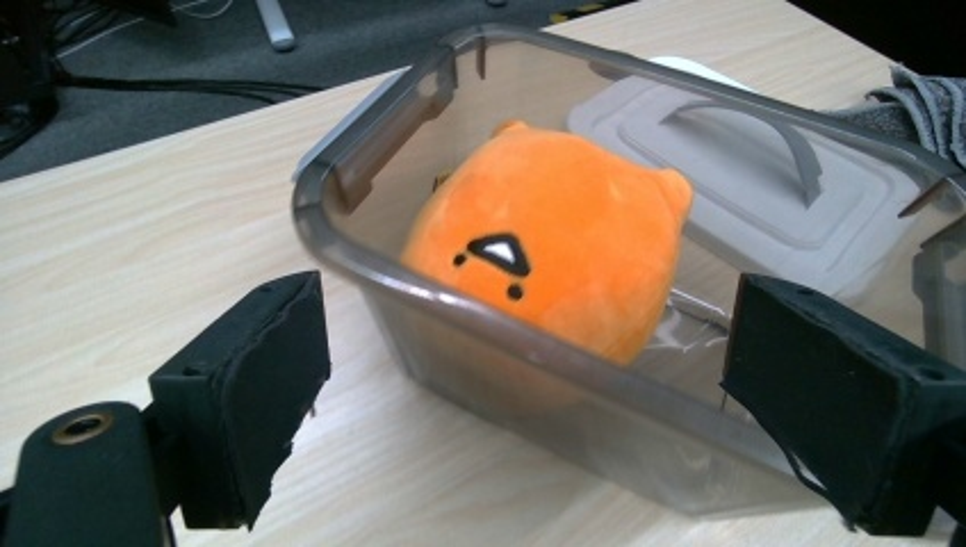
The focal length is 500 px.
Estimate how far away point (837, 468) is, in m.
0.07
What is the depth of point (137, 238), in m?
0.33
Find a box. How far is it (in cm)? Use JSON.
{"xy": [755, 229], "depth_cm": 31.9}
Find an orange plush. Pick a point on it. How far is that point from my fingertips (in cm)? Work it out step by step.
Where the fingertips would meet: pixel (525, 306), depth ≈ 11.4 cm
Orange plush: pixel (545, 233), depth ≈ 20.4 cm
Ahead = object depth − fingertip depth = 20.4 − 11.4 = 9.0 cm
Right of the fingertips ≈ 1.6 cm
Down from the fingertips ≈ -2.4 cm
Total distance = √(ahead² + right² + down²) = √(9.0² + 1.6² + (-2.4)²) = 9.5 cm
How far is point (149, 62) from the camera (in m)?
1.48
